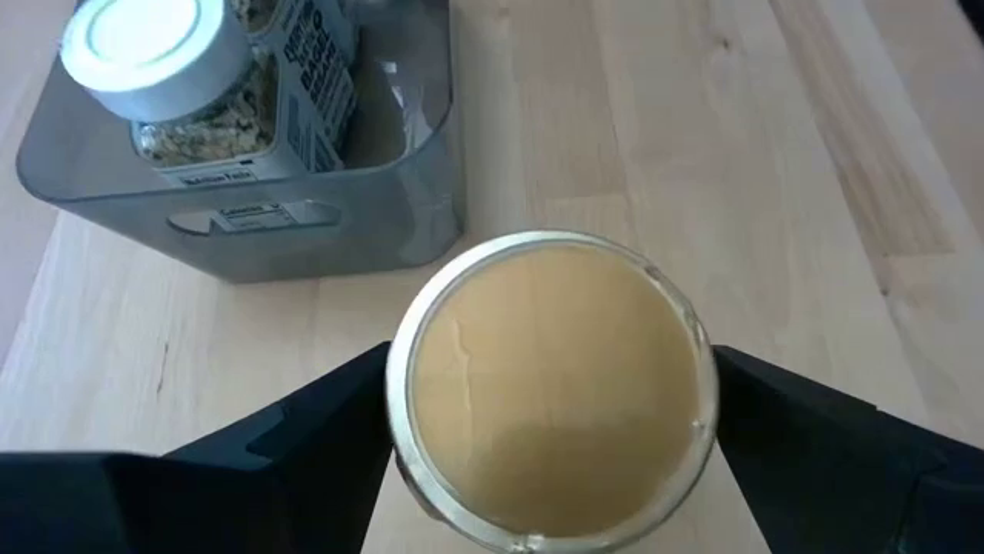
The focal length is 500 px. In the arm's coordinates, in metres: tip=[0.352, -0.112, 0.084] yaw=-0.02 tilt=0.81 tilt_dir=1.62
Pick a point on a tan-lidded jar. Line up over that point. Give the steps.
Tan-lidded jar: at (551, 374)
Going straight down, the gripper lands at: (542, 369)
Error right in the image ≈ 0.001 m
Error up in the image ≈ -0.007 m
Image right, in the arm's axes = (cos(yaw), sin(yaw)) = (cos(-0.02), sin(-0.02)) = (1.000, -0.020)
Image up, in the arm's axes = (-sin(yaw), cos(yaw)) = (0.020, 1.000)
Move = error right * image right + error up * image up = 0.001 * (1.000, -0.020) + (-0.007) * (0.020, 1.000) = (0.001, -0.007) m
Target = tip + move = (0.352, -0.112) + (0.001, -0.007) = (0.353, -0.119) m
Distance to move = sqrt(0.001^2 + (-0.007)^2) = 0.007 m
Lined up already (within 0.02 m)? 0.007 < 0.02, so yes
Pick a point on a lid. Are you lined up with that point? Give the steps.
Lid: at (156, 53)
Going straight down, the gripper lands at: (542, 369)
Error right in the image ≈ -0.096 m
Error up in the image ≈ 0.078 m
Image right, in the arm's axes = (cos(yaw), sin(yaw)) = (cos(-0.02), sin(-0.02)) = (1.000, -0.020)
Image up, in the arm's axes = (-sin(yaw), cos(yaw)) = (0.020, 1.000)
Move = error right * image right + error up * image up = -0.096 * (1.000, -0.020) + 0.078 * (0.020, 1.000) = (-0.094, 0.080) m
Target = tip + move = (0.352, -0.112) + (-0.094, 0.080) = (0.258, -0.032) m
Distance to move = sqrt((-0.094)^2 + 0.080^2) = 0.123 m
Lined up (within 0.02 m)? 0.123 >= 0.02, so no
